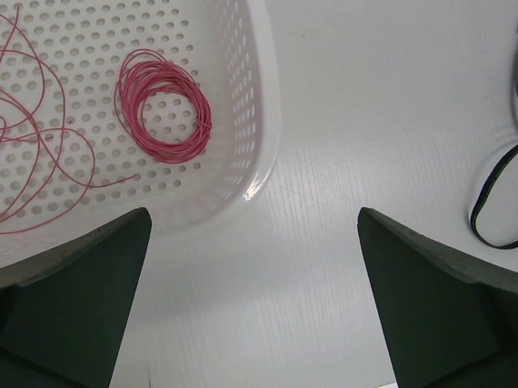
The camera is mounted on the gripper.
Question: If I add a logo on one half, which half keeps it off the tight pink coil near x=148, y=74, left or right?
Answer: right

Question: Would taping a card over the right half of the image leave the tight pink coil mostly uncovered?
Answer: yes

